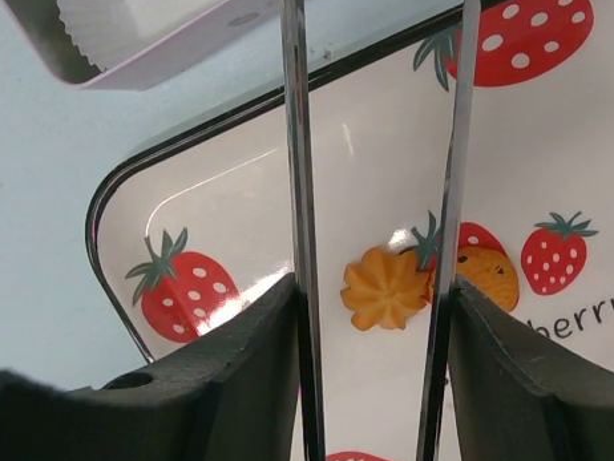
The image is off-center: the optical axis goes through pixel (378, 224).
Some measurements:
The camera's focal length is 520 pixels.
Find the orange cookie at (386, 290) in the camera frame (x right, y down, z forward) and report its coordinates in centimeters. Answer: 0.4, 3.2, 24.9
